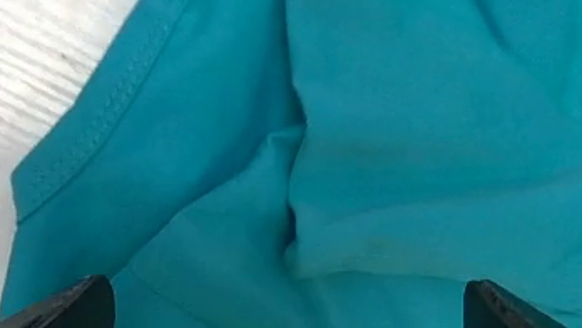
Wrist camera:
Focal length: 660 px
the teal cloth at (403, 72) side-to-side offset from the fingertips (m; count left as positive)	-0.037
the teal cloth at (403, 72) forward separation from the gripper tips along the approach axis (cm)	11.5
